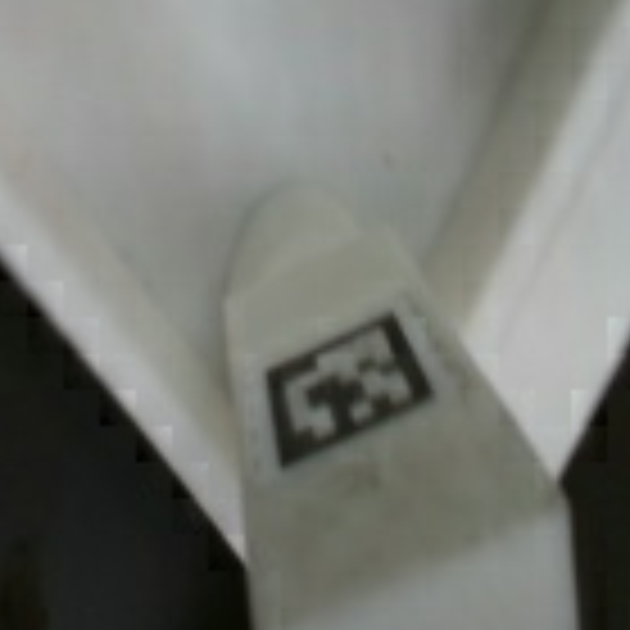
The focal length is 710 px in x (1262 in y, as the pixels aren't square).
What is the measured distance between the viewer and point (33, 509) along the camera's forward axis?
0.528 feet

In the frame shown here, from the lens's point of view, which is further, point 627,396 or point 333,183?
point 627,396

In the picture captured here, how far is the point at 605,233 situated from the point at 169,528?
0.101m

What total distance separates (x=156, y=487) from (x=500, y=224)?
0.273 feet

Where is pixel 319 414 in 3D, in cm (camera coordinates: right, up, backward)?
(0.1, -0.7, -9.4)

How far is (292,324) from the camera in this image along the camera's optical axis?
115mm

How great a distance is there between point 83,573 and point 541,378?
0.340 ft

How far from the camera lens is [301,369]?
104mm

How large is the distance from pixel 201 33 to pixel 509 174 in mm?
66

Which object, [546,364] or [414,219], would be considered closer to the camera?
[546,364]

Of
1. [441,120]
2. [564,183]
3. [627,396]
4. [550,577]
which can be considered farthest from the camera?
[627,396]

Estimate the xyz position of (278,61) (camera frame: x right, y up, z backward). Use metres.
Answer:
(-0.008, 0.031, -0.152)

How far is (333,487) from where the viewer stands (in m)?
0.082

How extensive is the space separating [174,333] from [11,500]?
0.043m

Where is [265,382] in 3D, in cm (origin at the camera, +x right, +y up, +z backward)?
(-0.7, -0.6, -10.4)

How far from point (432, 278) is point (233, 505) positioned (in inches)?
2.08

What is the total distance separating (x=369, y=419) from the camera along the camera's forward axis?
9.0cm

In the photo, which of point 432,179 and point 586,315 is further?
point 432,179

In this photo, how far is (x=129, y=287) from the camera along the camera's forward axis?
0.148m

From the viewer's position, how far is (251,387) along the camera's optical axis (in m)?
0.105

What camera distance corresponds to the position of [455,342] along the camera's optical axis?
97 millimetres

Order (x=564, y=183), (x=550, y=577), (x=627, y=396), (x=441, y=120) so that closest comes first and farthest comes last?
1. (x=550, y=577)
2. (x=564, y=183)
3. (x=441, y=120)
4. (x=627, y=396)

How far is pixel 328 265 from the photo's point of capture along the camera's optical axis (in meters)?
0.128
